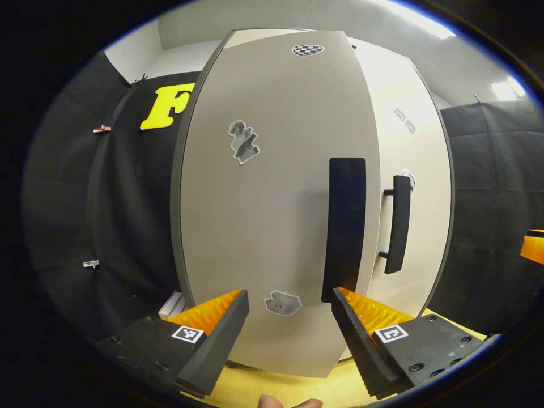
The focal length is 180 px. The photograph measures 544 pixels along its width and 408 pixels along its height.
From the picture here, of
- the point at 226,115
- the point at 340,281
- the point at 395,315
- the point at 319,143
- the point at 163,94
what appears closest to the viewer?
the point at 395,315

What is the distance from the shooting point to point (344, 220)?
133 millimetres

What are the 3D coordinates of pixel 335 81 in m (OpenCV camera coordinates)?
(0.065, -0.154, 0.148)

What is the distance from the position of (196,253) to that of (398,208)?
0.254 meters

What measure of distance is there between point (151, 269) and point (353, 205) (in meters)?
0.912

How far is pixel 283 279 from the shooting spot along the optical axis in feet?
0.572

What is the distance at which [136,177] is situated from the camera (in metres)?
0.649

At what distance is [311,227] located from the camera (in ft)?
0.534

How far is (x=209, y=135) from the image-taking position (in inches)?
8.30

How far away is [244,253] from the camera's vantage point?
0.630ft

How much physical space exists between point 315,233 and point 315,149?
0.089 m

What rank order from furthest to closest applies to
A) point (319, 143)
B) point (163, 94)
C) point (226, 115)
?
1. point (163, 94)
2. point (226, 115)
3. point (319, 143)

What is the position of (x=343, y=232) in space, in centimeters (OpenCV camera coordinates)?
(5.6, 2.5, 13.3)

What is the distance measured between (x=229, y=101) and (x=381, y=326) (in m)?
0.294

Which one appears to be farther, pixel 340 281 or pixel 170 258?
pixel 170 258

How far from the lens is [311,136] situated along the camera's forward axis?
0.161 metres

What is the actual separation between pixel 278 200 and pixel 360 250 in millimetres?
92

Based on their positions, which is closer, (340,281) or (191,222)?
(340,281)

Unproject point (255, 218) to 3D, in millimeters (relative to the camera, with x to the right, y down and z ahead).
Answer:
(-17, 17, 185)

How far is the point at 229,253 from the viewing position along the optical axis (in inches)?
7.88

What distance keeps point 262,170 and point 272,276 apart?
5.01 inches

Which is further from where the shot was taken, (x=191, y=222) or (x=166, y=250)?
(x=166, y=250)

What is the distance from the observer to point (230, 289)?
0.667ft
